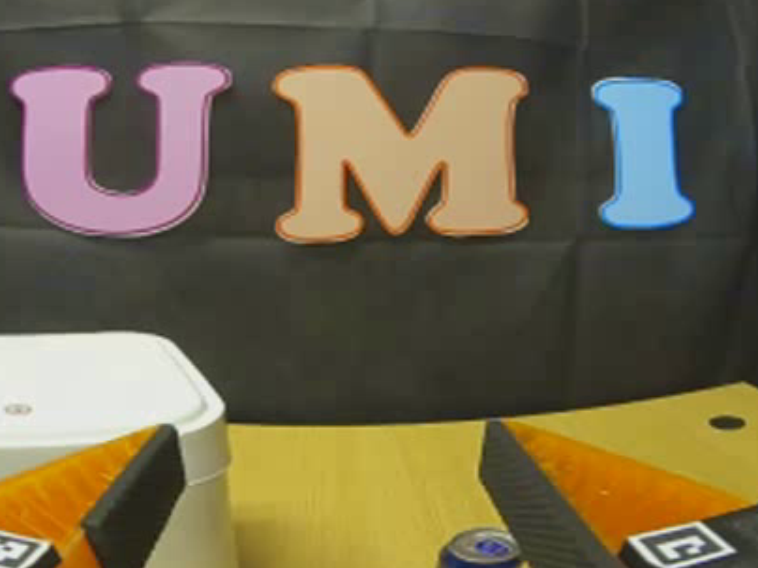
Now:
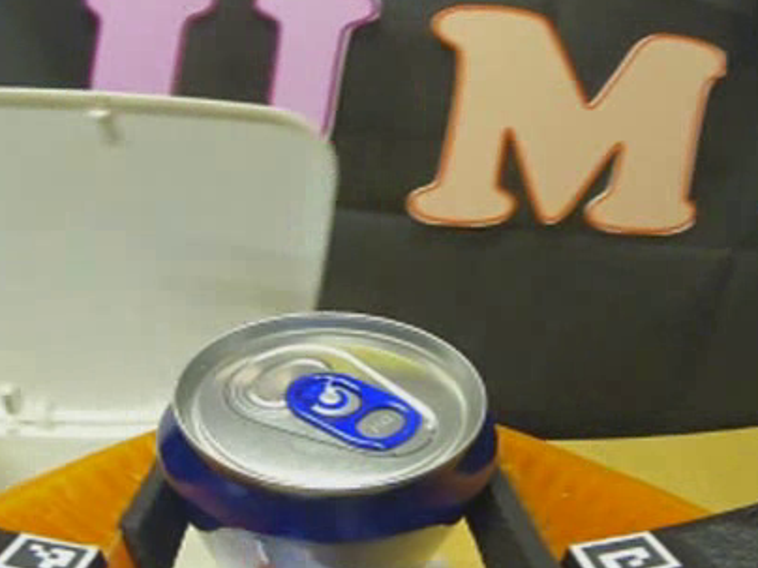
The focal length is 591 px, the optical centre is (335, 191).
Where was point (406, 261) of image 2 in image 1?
[287, 275]
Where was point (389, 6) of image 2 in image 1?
[238, 75]
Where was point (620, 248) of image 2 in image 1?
[467, 248]
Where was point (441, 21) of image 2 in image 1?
[279, 82]
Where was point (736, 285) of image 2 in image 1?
[586, 269]
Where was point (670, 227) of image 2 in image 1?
[507, 227]
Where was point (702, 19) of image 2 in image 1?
[501, 50]
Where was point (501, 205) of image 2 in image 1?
[352, 222]
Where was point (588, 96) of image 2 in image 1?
[407, 128]
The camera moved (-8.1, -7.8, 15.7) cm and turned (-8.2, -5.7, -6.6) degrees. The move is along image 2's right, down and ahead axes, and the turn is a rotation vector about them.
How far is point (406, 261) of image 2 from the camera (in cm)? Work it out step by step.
In image 1: (287, 275)
Lens distortion: too large to triangulate
Depth by eye ≈ 65.3 cm
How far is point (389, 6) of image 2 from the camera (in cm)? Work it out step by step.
In image 1: (238, 75)
Lens distortion: too large to triangulate
Depth by eye ≈ 60.1 cm
